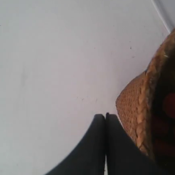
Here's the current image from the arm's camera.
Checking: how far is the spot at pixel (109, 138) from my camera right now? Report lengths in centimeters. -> Close to 9 cm.
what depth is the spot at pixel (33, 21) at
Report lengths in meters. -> Roughly 0.41 m.
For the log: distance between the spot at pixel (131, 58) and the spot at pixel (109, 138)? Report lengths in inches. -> Looks like 14 in.
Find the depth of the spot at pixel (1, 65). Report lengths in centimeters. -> Looks like 39 cm.
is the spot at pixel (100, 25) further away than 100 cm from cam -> No.
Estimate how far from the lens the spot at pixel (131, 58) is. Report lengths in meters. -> 0.42 m from the camera.
